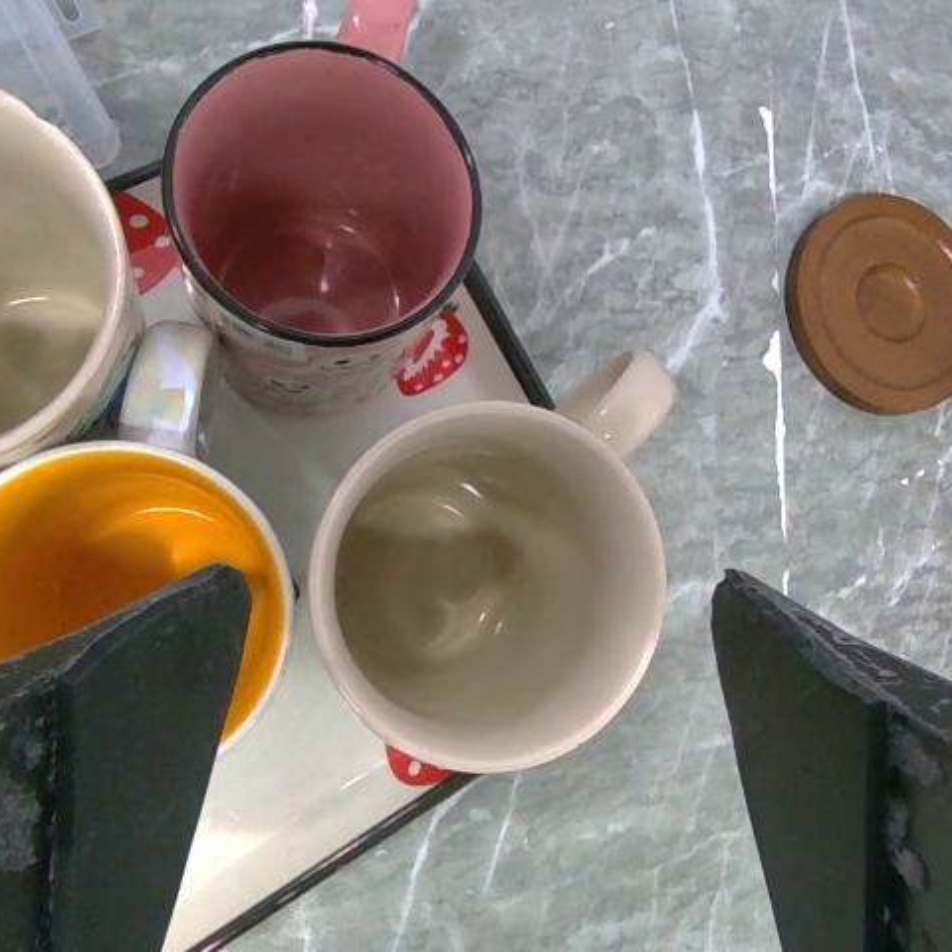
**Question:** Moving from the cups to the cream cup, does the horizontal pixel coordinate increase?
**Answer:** Yes.

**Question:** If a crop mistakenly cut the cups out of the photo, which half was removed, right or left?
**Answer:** Left.

